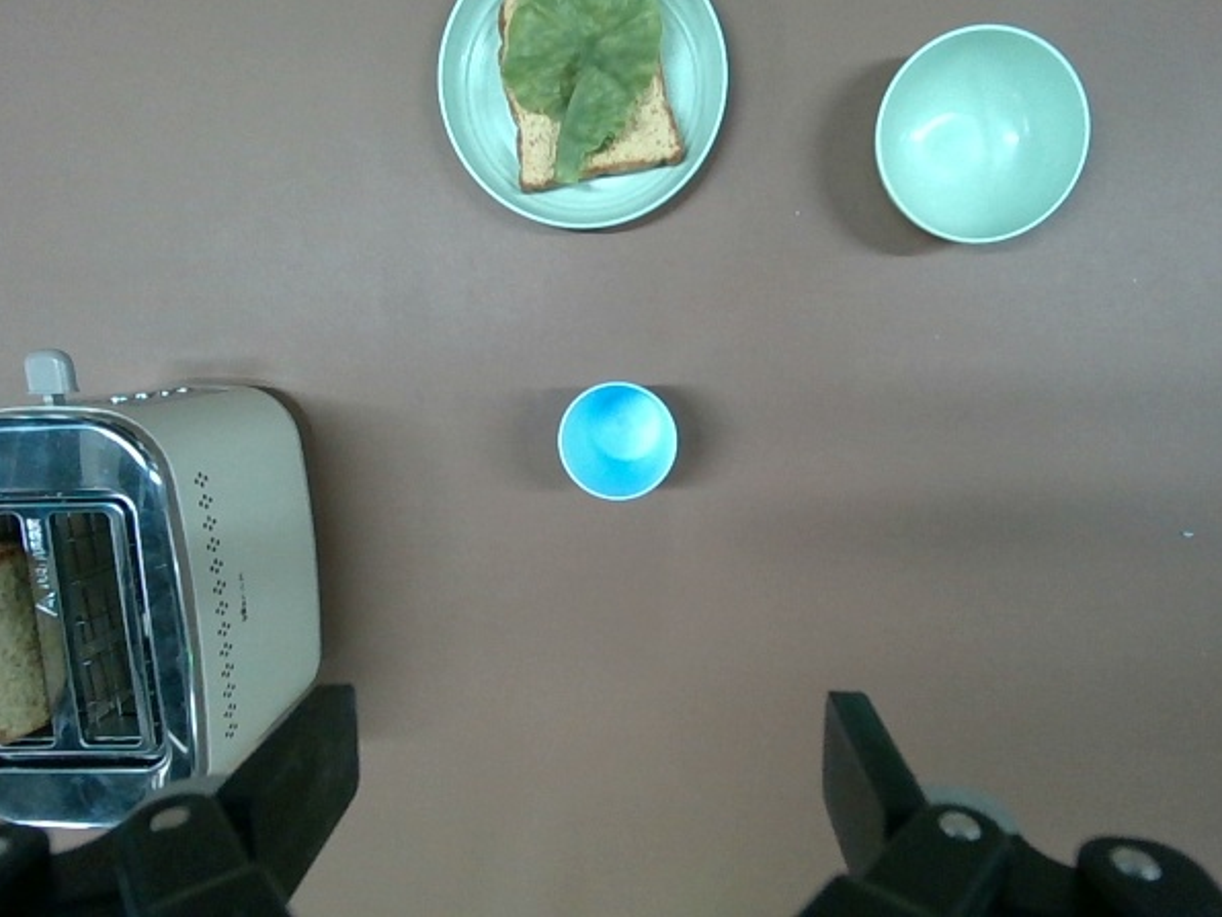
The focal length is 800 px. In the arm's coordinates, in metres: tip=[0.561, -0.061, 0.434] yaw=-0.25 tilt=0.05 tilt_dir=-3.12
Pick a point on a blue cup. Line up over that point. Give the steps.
Blue cup: pixel (616, 433)
Going straight down, the gripper lands at: (654, 466)
Error right in the image ≈ -0.029 m
Error up in the image ≈ 0.020 m
Image right, in the arm's axes = (cos(yaw), sin(yaw)) = (cos(-0.25), sin(-0.25)) = (0.969, -0.247)
Image up, in the arm's axes = (-sin(yaw), cos(yaw)) = (0.247, 0.969)
Move = error right × image right + error up × image up = -0.029 × (0.969, -0.247) + 0.020 × (0.247, 0.969) = (-0.023, 0.027) m
New position = tip + move = (0.561, -0.061) + (-0.023, 0.027) = (0.538, -0.034) m
Length of the move = √((-0.023)² + 0.027²) = 0.035 m
Already lined up (within 0.02 m)? 0.035 ≥ 0.02, so no
